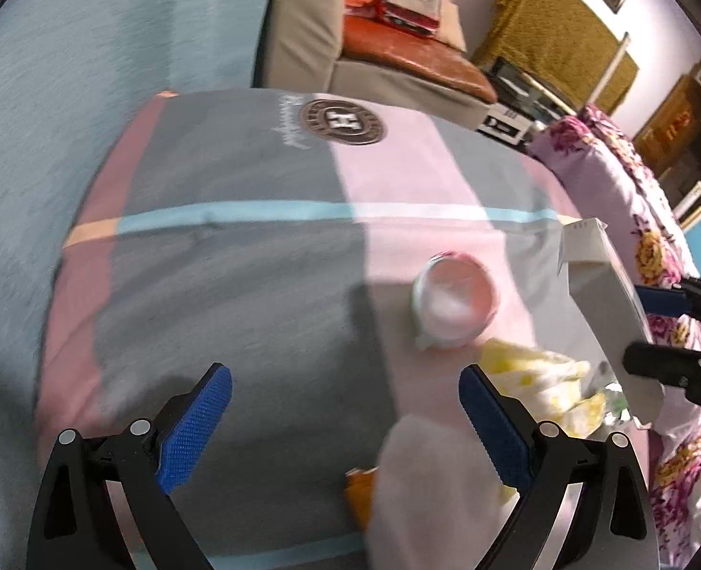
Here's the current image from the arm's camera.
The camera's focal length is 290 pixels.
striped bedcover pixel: (236, 265)
